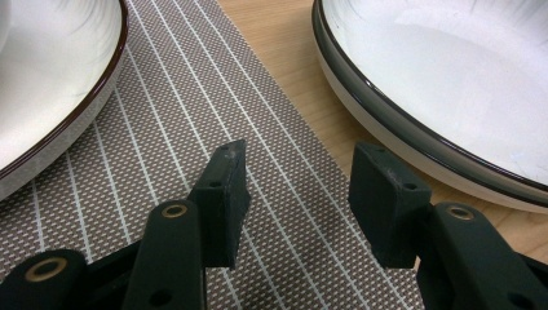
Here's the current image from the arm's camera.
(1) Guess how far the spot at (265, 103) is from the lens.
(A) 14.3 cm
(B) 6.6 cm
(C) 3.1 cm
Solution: A
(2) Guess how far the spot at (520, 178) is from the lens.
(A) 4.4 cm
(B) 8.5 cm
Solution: B
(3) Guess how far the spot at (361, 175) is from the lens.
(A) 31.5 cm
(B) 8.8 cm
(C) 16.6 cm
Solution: B
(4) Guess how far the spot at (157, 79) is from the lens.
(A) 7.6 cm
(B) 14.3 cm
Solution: B
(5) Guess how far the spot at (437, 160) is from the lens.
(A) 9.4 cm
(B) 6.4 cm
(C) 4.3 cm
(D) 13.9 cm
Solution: A
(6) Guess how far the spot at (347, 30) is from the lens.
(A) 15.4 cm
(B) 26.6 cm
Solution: A
